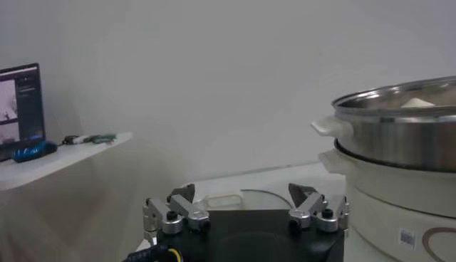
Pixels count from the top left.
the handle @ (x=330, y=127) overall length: 6.4 centimetres
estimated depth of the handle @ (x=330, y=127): 34.1 centimetres
